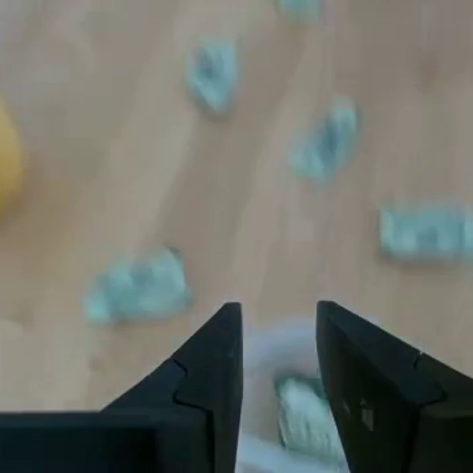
The left-right offset of the pale green packet @ (426, 234) with respect to the end effector is 9 cm to the right.
The approach-axis offset between the TCP and the pale green packet @ (426, 234) is 12 cm.
